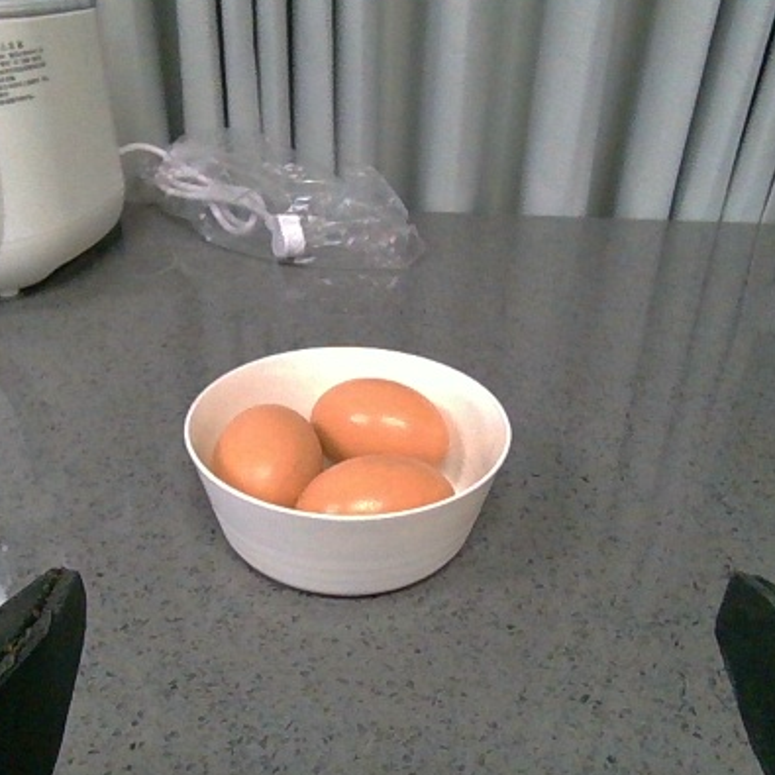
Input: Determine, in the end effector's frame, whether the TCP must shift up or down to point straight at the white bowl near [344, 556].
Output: Down.
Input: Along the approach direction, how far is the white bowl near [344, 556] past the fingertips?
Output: 0.119m.
